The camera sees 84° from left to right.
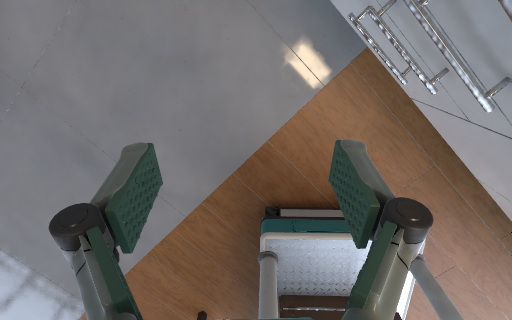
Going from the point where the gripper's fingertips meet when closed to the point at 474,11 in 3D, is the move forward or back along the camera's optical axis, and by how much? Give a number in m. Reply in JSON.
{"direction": "forward", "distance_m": 0.202}

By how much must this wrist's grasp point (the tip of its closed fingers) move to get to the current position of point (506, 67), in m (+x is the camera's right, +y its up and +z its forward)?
(0.329, 0.123, 0.233)

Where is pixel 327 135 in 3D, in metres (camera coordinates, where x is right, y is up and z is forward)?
(0.276, 0.094, 1.100)

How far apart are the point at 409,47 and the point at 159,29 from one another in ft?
2.578

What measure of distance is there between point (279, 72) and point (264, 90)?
3.25 inches

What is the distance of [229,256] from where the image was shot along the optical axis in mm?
1346

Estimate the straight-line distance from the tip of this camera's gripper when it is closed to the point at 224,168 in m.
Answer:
1.042

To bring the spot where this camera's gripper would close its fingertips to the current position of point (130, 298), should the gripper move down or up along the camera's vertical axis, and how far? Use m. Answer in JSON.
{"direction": "down", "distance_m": 0.034}

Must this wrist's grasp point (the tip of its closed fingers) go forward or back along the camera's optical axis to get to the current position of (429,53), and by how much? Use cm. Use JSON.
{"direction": "forward", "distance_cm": 39.1}

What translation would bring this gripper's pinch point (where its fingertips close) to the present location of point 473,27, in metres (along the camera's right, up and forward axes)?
(0.281, 0.172, 0.226)

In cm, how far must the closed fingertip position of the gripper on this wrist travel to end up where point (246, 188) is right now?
107.3

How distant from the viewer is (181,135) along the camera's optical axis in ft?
3.682

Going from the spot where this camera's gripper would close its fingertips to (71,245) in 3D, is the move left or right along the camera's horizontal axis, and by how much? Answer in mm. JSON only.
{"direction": "left", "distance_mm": 53}

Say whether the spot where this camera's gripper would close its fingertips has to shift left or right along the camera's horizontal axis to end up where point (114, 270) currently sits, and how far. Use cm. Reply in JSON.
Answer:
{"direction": "left", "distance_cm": 3.4}

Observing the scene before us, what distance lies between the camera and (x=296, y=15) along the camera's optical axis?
3.101 feet

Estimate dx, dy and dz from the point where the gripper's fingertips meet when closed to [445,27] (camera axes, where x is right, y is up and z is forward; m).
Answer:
(0.281, 0.197, 0.280)

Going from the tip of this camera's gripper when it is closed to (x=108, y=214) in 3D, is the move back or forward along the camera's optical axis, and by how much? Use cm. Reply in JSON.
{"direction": "back", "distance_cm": 3.8}

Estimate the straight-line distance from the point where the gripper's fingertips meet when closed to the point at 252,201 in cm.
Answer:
110.4

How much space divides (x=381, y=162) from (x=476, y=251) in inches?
25.66

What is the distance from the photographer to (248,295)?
1438 millimetres
